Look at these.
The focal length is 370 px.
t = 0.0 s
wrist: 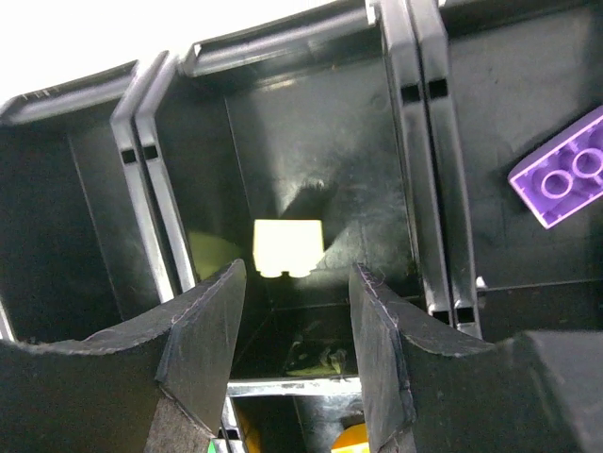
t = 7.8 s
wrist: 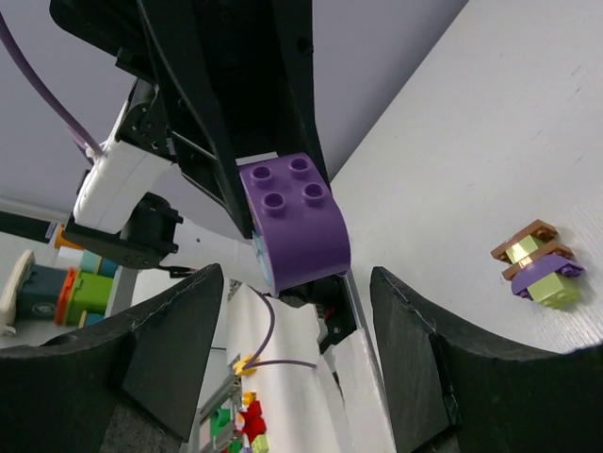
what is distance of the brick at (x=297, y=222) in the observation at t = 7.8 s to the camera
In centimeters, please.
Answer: About 13.7cm from the camera.
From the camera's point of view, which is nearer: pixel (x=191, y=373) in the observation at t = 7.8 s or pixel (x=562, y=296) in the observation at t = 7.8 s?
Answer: Going with pixel (x=191, y=373) in the observation at t = 7.8 s.
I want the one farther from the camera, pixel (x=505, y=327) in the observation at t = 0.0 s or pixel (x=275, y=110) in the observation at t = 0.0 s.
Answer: Farther: pixel (x=275, y=110) in the observation at t = 0.0 s
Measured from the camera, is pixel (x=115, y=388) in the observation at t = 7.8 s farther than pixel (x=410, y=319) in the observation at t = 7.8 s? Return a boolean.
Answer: False
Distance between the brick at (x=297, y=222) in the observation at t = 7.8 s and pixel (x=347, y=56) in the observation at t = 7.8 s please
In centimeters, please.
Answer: I get 64.5cm.
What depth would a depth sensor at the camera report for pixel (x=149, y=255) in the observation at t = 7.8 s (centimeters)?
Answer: 48.5cm, roughly.
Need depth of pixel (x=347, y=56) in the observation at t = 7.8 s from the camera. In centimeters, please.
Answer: 69.5cm from the camera.
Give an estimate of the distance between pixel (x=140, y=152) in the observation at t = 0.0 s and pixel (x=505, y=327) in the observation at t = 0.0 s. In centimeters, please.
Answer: Somewhere around 18.8cm.
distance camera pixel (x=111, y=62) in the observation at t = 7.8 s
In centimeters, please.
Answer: Approximately 63.0cm.
